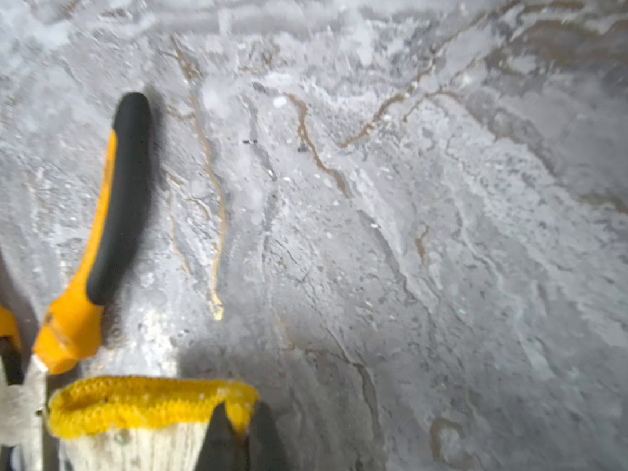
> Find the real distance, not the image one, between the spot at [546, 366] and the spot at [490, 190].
Approximately 5.3 cm
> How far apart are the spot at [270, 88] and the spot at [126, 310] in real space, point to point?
Approximately 10.4 cm
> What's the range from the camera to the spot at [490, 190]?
Approximately 14.4 cm
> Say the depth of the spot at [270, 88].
Approximately 15.7 cm
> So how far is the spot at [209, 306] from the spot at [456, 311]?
Approximately 8.6 cm
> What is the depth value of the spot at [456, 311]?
Approximately 14.0 cm
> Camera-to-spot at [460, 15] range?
Approximately 15.2 cm
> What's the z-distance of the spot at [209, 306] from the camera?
Approximately 14.6 cm
